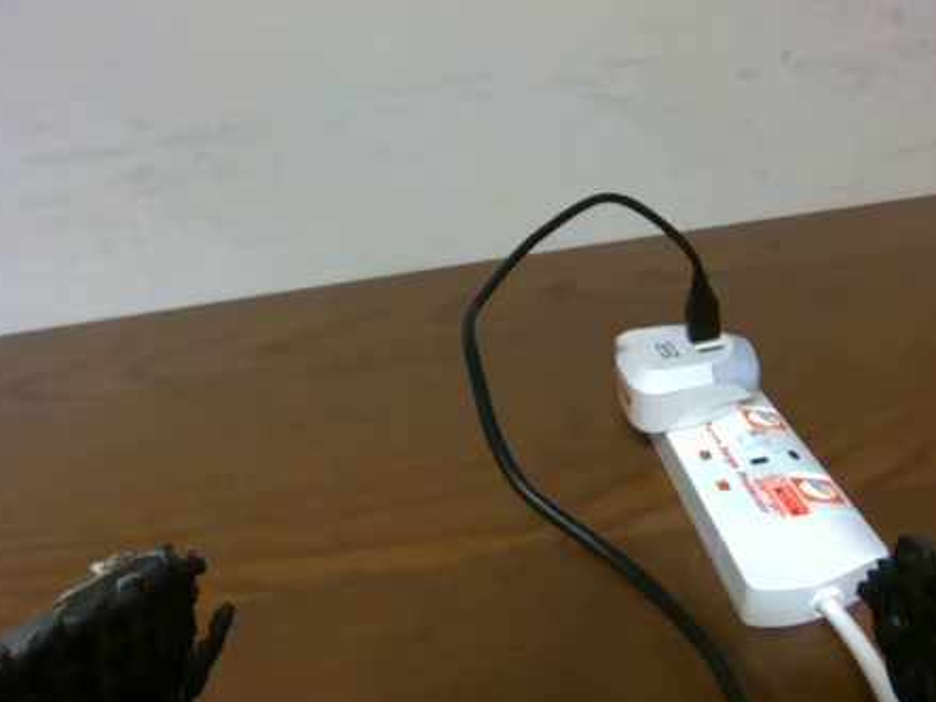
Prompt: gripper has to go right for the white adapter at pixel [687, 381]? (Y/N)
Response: Y.

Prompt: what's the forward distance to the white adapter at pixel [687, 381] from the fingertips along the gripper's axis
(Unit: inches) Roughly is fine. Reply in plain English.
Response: Depth-wise, along the approach, the white adapter at pixel [687, 381] lies in front of the fingers by 9 in.

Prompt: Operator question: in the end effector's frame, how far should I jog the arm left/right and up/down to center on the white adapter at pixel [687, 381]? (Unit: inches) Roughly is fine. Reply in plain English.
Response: To line the gripper up with the white adapter at pixel [687, 381] in its own frame, it should move 3 in right and 3 in down.

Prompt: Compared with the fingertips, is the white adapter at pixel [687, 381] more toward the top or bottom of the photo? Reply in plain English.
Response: The white adapter at pixel [687, 381] is closer to the top edge than the fingertips.

